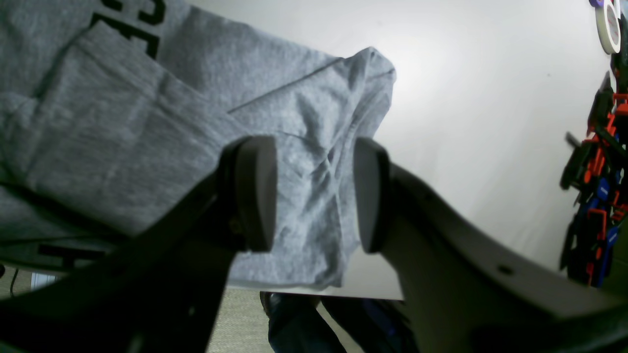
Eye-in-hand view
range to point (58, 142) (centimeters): 16
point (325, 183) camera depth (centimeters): 26
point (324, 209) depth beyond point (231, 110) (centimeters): 5
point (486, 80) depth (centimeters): 34
